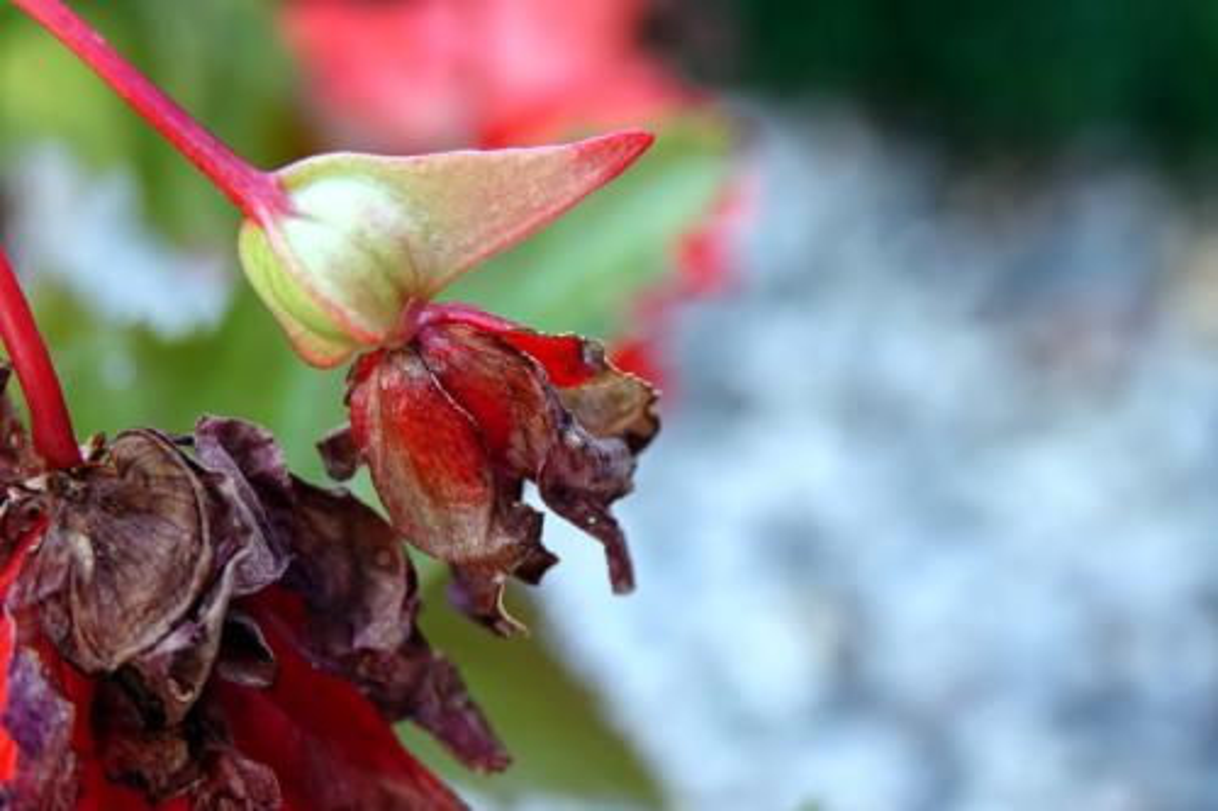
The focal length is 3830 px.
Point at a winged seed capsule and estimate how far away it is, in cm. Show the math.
Location: (405, 230)
Edges: (254, 288), (649, 137)
Size in the image = √((649 - 254)² + (288 - 137)²) = 423 px
Real size ≈ 2.6 cm
Distance = focal length × real size / size in the image = 3830 × 2.6 / 423 = 23.5 cm
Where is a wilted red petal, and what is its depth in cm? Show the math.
Location: (442, 478)
Edges: (366, 359), (517, 627)
Size in the image = √((517 - 366)² + (627 - 359)²) = 308 px
Real size ≈ 2.0 cm
Distance = focal length × real size / size in the image = 3830 × 2.0 / 308 = 24.9 cm
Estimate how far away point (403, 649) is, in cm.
27.7
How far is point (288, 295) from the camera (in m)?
0.24
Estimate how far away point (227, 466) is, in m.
0.26
